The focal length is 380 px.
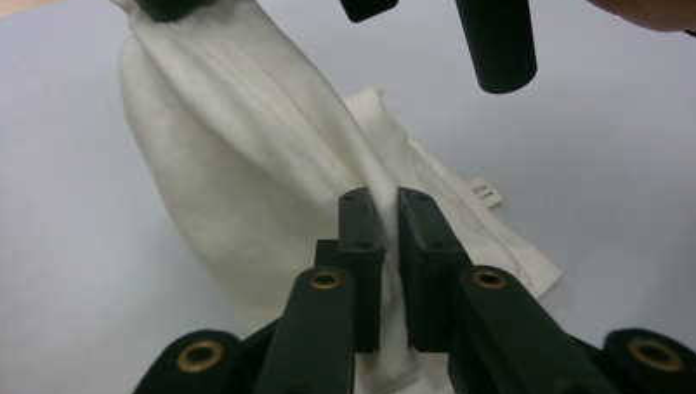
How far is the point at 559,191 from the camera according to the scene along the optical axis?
9.87 inches

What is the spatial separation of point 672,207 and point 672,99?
0.123 metres

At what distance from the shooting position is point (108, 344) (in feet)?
0.587

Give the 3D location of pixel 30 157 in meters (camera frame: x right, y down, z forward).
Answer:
(-0.196, -0.025, 0.232)

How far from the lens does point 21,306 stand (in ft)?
0.607

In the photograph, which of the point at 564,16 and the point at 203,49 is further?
the point at 564,16

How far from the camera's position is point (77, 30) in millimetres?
301

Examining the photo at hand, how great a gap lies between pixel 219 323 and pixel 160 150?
0.360 ft

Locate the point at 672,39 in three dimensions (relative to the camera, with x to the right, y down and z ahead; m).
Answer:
(0.323, -0.157, 0.368)

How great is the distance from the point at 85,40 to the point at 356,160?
0.299 metres

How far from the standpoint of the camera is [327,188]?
10.8 cm

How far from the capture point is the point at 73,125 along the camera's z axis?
248mm

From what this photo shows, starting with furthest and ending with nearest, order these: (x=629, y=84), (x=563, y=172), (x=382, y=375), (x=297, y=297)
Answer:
(x=629, y=84) → (x=563, y=172) → (x=382, y=375) → (x=297, y=297)

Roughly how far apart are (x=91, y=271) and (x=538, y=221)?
0.850ft

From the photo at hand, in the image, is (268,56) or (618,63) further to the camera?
(618,63)

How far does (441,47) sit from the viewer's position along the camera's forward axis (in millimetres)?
328

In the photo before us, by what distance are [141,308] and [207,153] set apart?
119 millimetres

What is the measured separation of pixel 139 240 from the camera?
0.209 m

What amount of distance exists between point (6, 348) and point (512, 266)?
0.254 metres

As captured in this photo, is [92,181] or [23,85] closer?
[92,181]

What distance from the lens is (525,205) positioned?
0.794 feet

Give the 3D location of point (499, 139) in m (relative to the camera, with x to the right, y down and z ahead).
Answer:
(0.110, -0.042, 0.272)

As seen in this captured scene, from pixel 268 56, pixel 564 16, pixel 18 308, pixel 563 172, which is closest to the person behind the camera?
pixel 268 56
